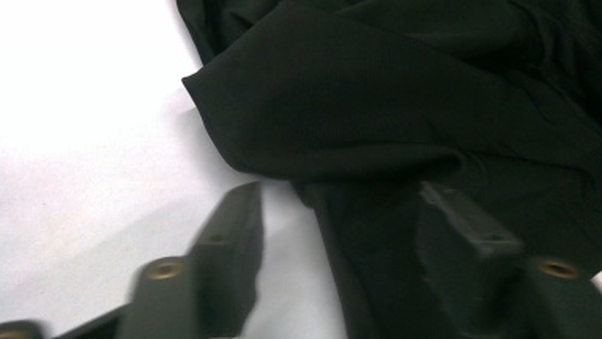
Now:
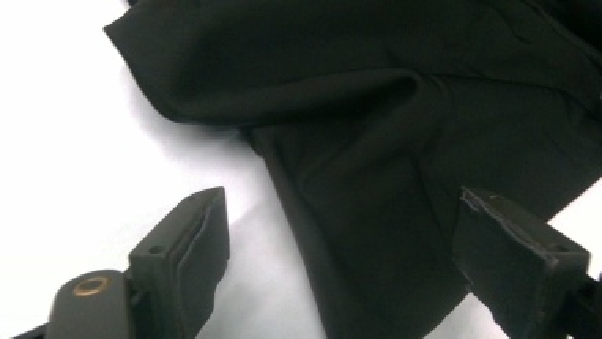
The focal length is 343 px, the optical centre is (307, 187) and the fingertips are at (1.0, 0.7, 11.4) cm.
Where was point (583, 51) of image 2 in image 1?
[601, 134]
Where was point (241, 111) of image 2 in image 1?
[301, 168]
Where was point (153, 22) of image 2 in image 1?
[228, 80]
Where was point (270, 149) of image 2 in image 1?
[322, 204]
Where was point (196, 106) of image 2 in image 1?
[260, 159]
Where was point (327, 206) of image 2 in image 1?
[367, 263]
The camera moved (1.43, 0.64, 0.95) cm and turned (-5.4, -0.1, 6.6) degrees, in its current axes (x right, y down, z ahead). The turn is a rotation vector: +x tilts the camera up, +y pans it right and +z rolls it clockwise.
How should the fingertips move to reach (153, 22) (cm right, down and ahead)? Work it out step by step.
In image 1: (228, 80)
Lens distortion: small
Without the rotation = (228, 80) rotated by (5.4, 0.1, -6.6) degrees = (212, 54)
Parallax in x = 212 - 153 = 59 px
Pixels from centre = 212 - 307 = -95 px
Depth = (focal length * move right - pixels from centre * move ahead) / parallax = (343 * 1.43 - (-95) * 0.95) / 59 = (490.49 - (-90.25)) / 59 = 580.74 / 59 = 9.8 cm
Right of the camera = (x - centre x) * depth / focal length = (153 - 307) * 9.8 / 343 = -4.4 cm
Down from the camera = (y - centre y) * depth / focal length = (22 - 187) * 9.8 / 343 = -4.7 cm
From the fingertips = (right, down, depth) - fingertips = (-4.4, -4.7, 9.8) - (1.0, 0.7, 11.4) = (-5.4, -5.4, -1.6) cm
If I closed now, would that point be between the fingertips? no
